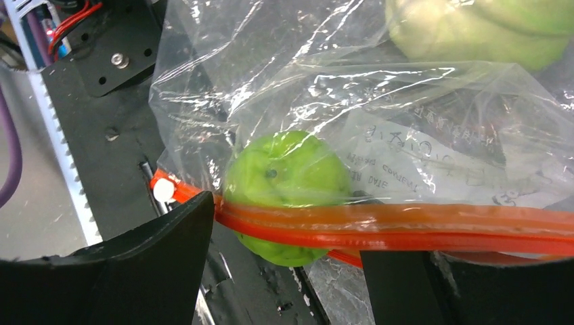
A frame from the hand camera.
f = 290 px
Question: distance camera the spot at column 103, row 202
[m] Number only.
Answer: 0.206

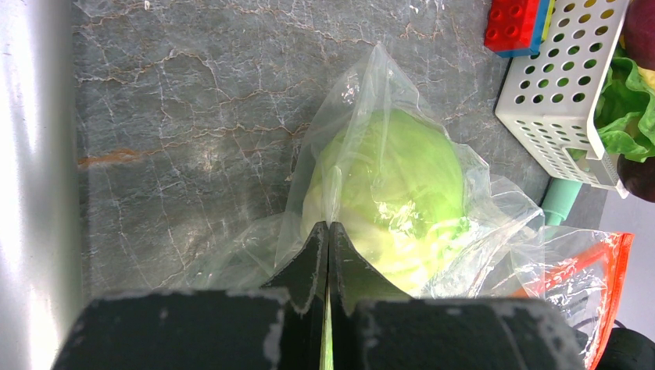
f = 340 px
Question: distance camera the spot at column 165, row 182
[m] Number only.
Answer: 0.160

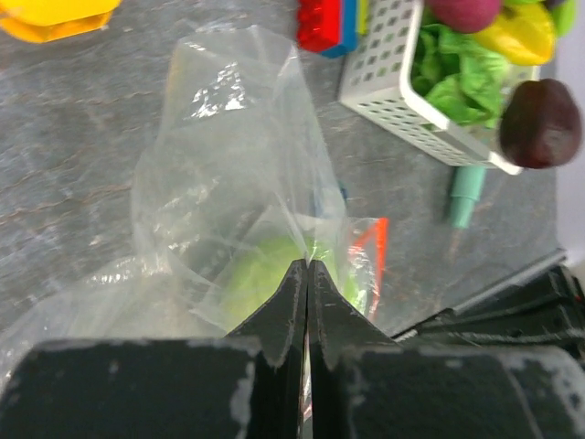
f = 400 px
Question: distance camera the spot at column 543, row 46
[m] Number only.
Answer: 0.351

